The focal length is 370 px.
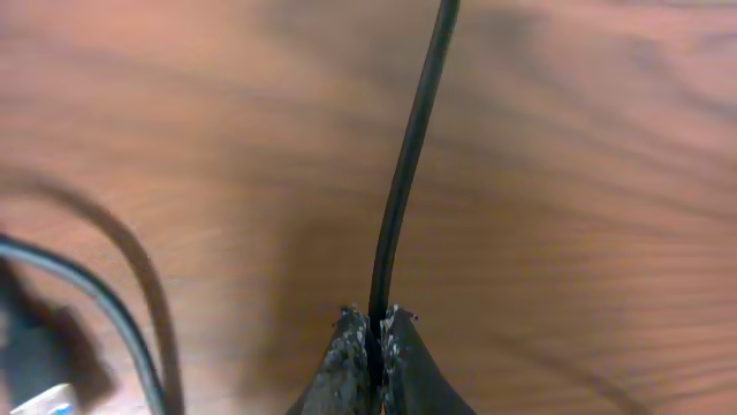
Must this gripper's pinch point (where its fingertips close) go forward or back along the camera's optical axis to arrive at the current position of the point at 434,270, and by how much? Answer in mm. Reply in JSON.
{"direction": "forward", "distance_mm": 46}

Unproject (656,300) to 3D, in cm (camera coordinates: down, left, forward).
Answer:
(4.1, -12.6, 16.0)

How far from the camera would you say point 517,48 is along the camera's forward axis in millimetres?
170

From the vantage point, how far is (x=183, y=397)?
0.115 meters

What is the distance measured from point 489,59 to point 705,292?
142mm

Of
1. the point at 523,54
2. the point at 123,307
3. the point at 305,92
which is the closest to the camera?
the point at 123,307

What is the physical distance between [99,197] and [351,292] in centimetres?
8.9

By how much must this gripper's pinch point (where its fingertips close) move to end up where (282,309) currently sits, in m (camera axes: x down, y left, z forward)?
(0.000, 0.028, 0.032)

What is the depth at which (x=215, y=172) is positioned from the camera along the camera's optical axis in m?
0.130

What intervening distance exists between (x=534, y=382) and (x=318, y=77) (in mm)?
143

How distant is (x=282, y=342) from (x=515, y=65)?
0.497ft

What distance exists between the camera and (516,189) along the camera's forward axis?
15.5 centimetres

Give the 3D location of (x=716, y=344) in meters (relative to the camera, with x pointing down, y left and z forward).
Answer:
(0.060, -0.154, 0.162)

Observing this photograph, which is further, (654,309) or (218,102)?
(654,309)

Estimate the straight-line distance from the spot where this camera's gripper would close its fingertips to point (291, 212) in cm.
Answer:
5.6

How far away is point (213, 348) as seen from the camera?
11.9 centimetres

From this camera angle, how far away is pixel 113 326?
4.51 inches

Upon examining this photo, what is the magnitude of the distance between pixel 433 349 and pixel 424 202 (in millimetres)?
54

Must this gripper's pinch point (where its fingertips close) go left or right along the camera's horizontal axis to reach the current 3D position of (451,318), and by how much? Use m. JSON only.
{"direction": "right", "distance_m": 0.032}

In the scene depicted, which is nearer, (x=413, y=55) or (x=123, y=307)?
(x=123, y=307)

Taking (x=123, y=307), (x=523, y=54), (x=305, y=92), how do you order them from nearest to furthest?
(x=123, y=307), (x=305, y=92), (x=523, y=54)

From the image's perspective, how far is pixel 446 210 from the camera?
0.480ft

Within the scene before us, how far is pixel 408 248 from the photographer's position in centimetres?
14.0

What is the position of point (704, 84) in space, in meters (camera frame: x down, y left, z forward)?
(-0.063, -0.176, 0.193)

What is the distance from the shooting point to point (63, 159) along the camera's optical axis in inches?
4.75

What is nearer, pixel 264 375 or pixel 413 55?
pixel 264 375

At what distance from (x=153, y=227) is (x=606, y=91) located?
0.665 feet
